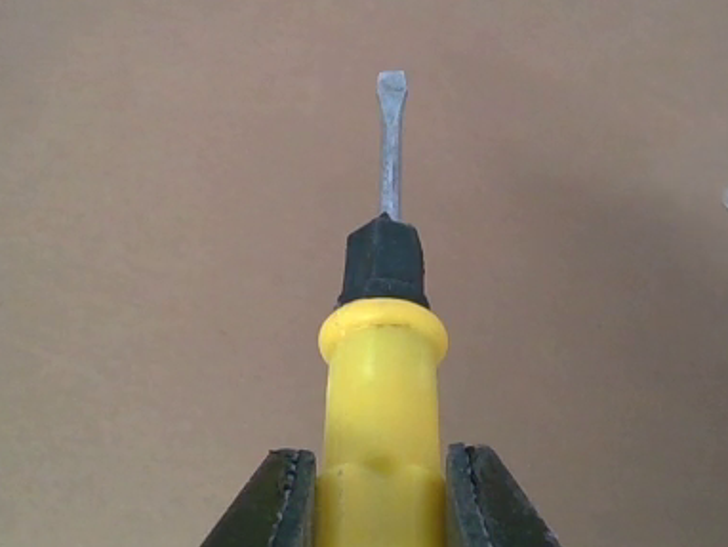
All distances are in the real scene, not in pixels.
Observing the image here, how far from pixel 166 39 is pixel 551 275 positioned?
149 mm

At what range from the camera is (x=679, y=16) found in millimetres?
224

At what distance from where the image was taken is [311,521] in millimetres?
86

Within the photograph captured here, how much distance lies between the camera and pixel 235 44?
0.243m

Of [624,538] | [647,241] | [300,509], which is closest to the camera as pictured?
[300,509]

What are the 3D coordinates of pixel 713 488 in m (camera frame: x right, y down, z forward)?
(0.083, 0.051, 0.177)

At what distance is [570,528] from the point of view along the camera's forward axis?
0.180 metres

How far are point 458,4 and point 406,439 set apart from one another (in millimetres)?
182

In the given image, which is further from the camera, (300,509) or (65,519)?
(65,519)

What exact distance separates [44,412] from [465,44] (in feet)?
0.543

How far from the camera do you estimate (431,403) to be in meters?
0.100

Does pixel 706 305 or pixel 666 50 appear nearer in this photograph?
pixel 706 305

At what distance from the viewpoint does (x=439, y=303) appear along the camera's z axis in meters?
0.203

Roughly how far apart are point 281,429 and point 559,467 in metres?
0.071

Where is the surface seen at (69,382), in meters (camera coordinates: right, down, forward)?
(-0.083, 0.030, 0.213)

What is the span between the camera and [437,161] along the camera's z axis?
0.710 ft

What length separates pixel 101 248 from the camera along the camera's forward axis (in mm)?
225

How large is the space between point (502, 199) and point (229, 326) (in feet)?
0.277

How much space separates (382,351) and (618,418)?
107 mm

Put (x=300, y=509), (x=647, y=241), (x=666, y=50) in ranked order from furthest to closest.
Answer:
(x=666, y=50) → (x=647, y=241) → (x=300, y=509)

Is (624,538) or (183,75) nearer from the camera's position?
(624,538)

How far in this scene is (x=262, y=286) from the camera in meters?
0.212

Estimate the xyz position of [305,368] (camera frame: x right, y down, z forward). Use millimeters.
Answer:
(-16, 25, 203)
